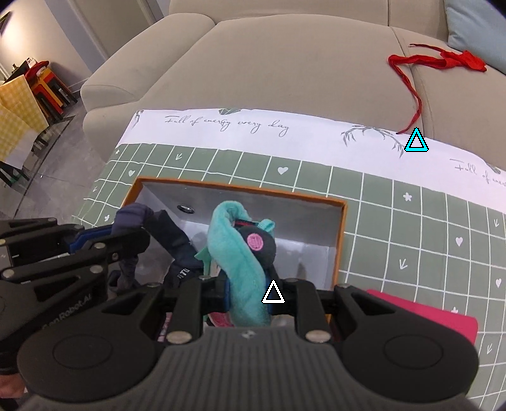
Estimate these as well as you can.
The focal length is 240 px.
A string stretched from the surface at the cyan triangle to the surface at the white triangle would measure 448 millimetres.
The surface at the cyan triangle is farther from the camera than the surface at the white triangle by 264 millimetres.
